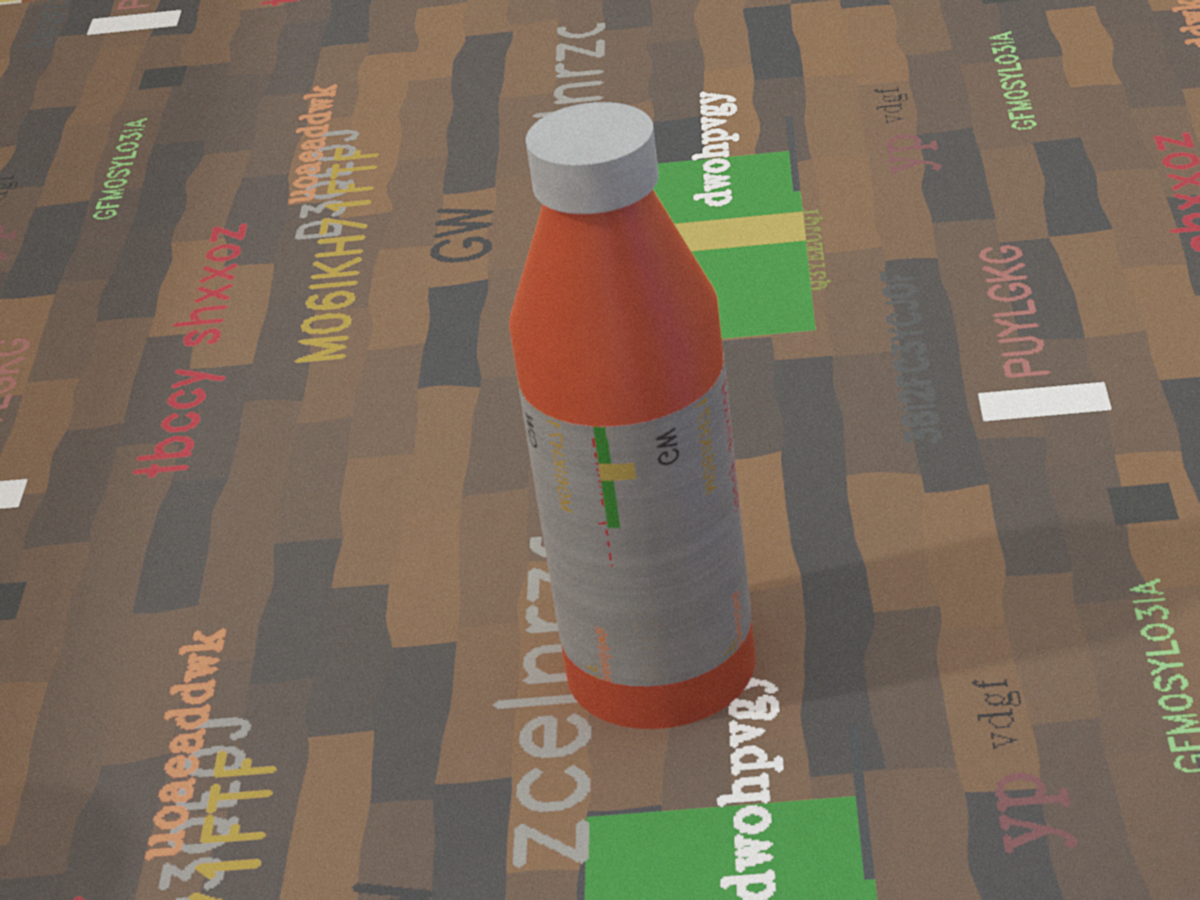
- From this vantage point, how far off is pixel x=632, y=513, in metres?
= 0.629
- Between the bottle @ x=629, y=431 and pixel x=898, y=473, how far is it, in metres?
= 0.157
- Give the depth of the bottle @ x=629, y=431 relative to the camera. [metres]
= 0.615
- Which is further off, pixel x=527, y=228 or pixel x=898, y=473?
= pixel x=527, y=228
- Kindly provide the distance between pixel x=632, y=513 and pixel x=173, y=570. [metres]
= 0.183
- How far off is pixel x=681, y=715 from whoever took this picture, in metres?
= 0.668
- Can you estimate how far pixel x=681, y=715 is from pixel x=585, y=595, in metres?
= 0.045
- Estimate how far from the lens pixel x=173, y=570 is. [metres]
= 0.752
